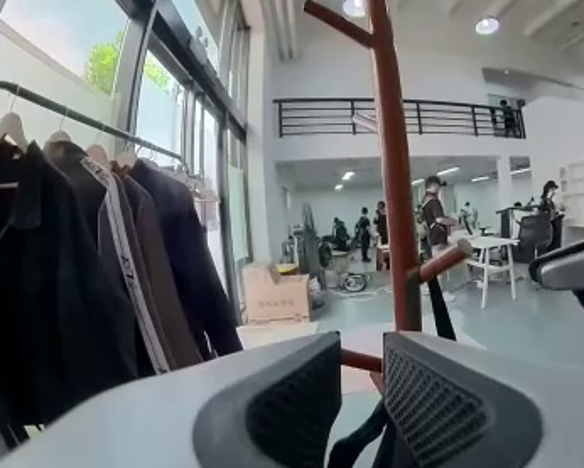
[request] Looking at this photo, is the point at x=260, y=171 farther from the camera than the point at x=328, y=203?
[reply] No.
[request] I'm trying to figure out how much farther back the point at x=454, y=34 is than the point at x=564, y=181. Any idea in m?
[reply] 0.82m.
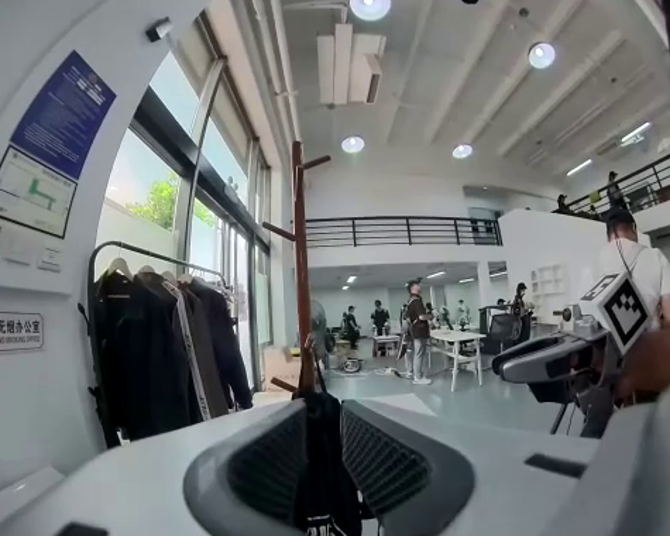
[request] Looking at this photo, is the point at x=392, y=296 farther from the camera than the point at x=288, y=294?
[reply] Yes.
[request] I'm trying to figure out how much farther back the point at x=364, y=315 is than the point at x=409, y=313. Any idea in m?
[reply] 2.24m.
